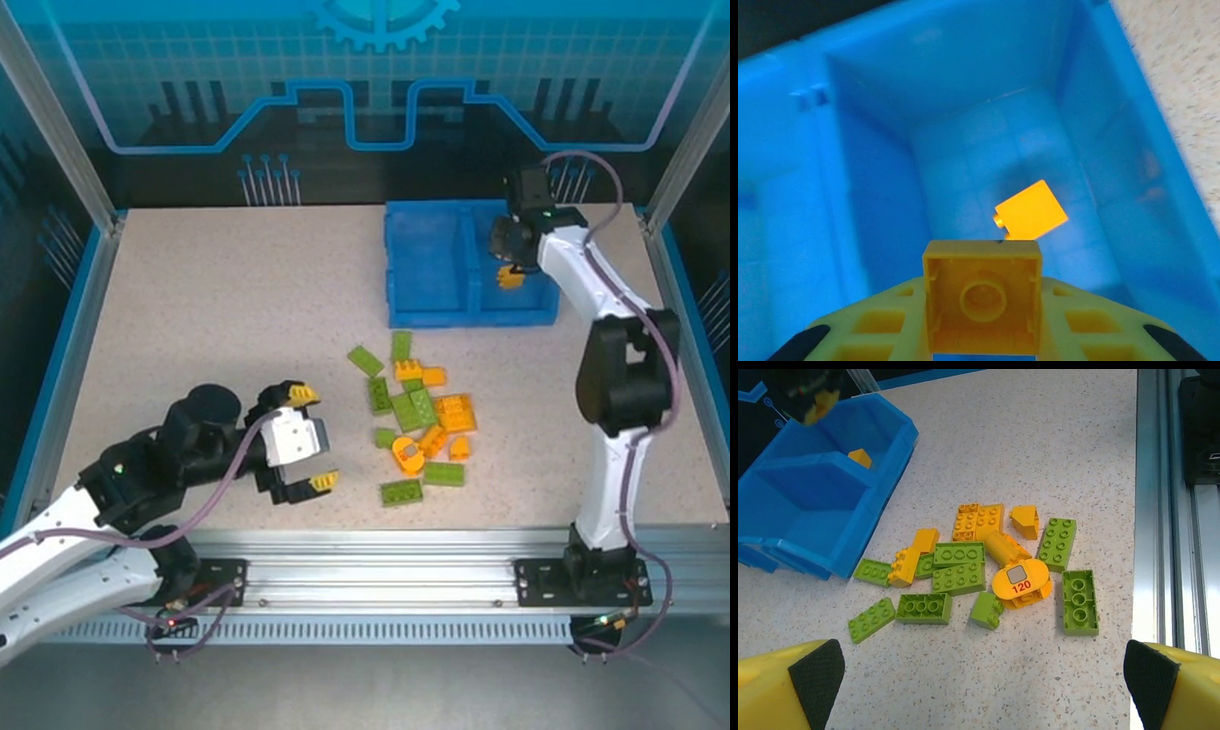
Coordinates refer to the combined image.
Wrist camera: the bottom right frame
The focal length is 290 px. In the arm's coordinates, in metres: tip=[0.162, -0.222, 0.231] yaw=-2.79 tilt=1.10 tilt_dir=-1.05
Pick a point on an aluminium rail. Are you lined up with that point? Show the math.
Aluminium rail: at (1171, 519)
Going straight down, the gripper lands at: (1058, 718)
Error right in the image ≈ 0.154 m
Error up in the image ≈ 0.196 m
Image right, in the arm's axes = (cos(yaw), sin(yaw)) = (cos(-2.79), sin(-2.79)) = (-0.939, -0.344)
Image up, in the arm's axes = (-sin(yaw), cos(yaw)) = (0.344, -0.939)
Move = error right * image right + error up * image up = 0.154 * (-0.939, -0.344) + 0.196 * (0.344, -0.939) = (-0.077, -0.237) m
New position = tip + move = (0.162, -0.222) + (-0.077, -0.237) = (0.085, -0.459) m
Distance to move = sqrt((-0.077)^2 + (-0.237)^2) = 0.249 m
Lined up (within 0.02 m)? 0.249 >= 0.02, so no
